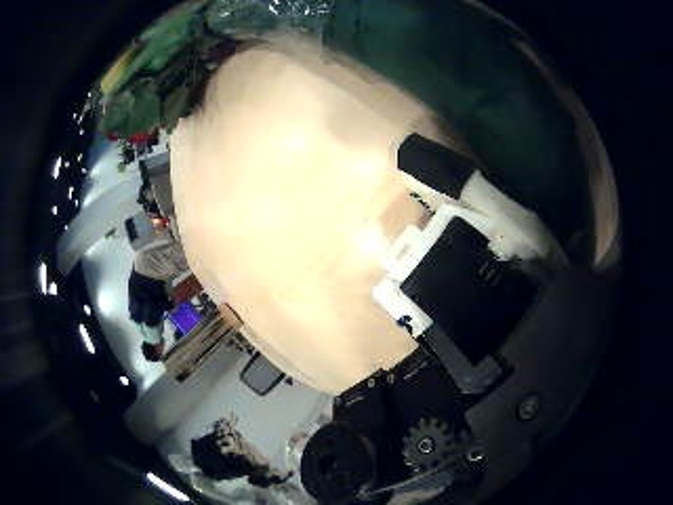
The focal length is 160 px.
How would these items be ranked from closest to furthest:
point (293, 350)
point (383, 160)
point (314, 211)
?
1. point (383, 160)
2. point (314, 211)
3. point (293, 350)

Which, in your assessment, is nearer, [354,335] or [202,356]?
[354,335]

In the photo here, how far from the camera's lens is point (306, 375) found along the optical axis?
1.278 feet

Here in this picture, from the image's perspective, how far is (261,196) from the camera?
4.48 inches

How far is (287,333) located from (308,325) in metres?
0.092

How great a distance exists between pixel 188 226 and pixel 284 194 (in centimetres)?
36.4

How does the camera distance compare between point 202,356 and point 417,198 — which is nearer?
point 417,198

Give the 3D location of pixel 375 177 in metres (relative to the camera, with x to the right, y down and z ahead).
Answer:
(0.021, -0.033, 0.069)

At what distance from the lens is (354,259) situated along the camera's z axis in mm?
99

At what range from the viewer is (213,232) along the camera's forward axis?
207 millimetres

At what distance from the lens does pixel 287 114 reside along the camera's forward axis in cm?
7.2

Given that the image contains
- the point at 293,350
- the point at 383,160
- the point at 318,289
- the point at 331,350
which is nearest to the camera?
the point at 383,160

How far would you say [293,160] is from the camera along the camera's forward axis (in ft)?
0.280

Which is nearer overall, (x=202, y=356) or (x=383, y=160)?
(x=383, y=160)

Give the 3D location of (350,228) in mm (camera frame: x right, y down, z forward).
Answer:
(11, -12, 89)

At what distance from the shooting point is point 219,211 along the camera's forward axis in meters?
0.163

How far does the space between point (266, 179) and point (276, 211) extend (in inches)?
0.96

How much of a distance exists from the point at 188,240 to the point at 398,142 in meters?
0.548

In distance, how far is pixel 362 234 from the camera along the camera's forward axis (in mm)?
87

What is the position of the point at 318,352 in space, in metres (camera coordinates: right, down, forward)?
(-0.019, 0.160, 0.218)

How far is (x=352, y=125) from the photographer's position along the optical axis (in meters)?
0.061

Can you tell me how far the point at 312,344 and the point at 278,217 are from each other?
0.187 m

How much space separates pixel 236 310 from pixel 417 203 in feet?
1.568
